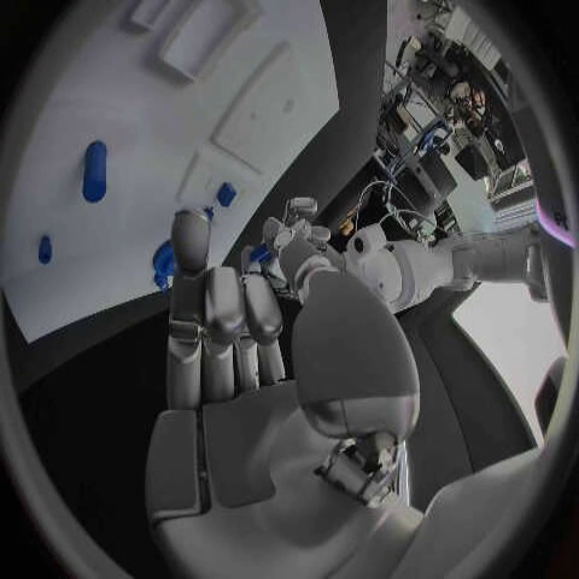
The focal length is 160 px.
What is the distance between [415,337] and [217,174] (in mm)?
2880

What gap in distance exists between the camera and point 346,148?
354 millimetres

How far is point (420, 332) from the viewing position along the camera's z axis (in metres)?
1.969

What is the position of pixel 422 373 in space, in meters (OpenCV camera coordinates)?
(1.767, 0.866, 1.530)

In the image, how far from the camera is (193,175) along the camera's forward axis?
13.9cm

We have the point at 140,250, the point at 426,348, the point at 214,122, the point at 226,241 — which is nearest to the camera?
the point at 214,122

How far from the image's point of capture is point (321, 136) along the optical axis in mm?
249

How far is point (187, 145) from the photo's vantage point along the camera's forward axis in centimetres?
11.4

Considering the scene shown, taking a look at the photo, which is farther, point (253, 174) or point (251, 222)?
point (251, 222)

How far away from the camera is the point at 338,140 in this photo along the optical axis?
29.5cm

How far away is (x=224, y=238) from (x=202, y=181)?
14.2 centimetres

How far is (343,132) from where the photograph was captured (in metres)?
0.276

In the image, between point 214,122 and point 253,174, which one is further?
point 253,174

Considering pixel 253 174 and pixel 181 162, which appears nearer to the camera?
pixel 181 162

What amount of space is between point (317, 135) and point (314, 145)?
19 mm

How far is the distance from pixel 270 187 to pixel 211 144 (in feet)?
0.525

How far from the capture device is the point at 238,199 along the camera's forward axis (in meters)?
0.236

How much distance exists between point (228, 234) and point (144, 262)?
0.522ft

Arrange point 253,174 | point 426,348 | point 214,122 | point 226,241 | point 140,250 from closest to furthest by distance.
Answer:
point 214,122 → point 140,250 → point 253,174 → point 226,241 → point 426,348

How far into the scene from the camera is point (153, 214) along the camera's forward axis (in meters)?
0.139

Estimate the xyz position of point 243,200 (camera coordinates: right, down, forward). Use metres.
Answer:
(-0.070, -0.117, 0.248)

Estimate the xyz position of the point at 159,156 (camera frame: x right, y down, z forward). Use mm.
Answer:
(-112, -95, 100)
